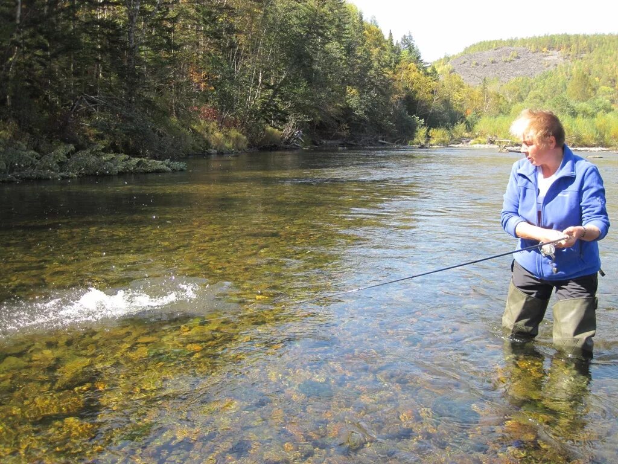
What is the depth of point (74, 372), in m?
3.840
